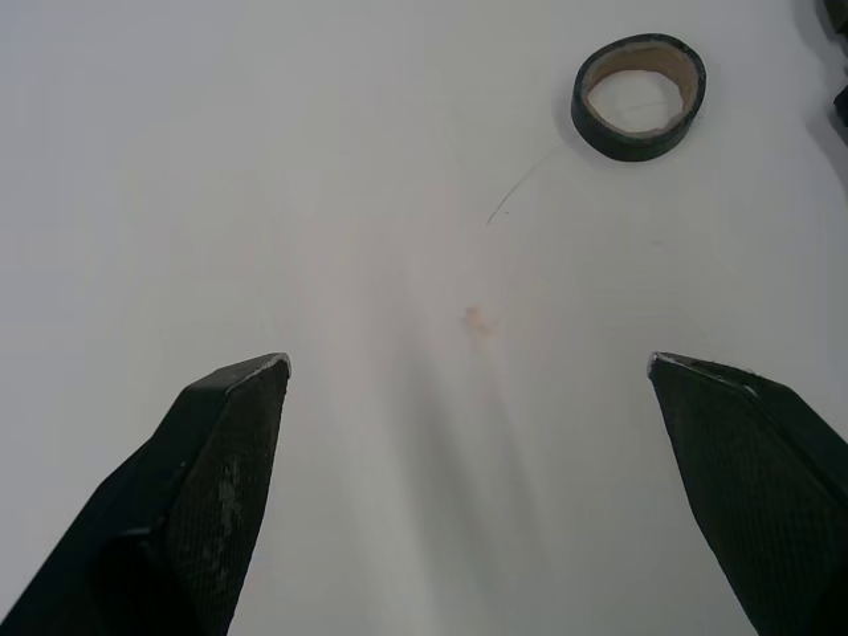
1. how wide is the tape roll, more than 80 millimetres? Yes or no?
no
